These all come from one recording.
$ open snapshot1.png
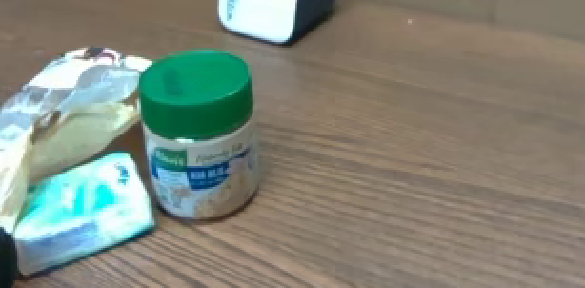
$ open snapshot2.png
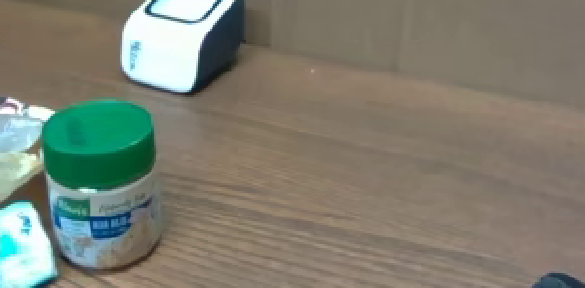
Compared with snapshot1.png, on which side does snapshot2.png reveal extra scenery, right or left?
Right.

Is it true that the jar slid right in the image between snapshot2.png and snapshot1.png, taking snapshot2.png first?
Yes.

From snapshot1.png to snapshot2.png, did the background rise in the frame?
No.

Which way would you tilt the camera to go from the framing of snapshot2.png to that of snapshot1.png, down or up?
Down.

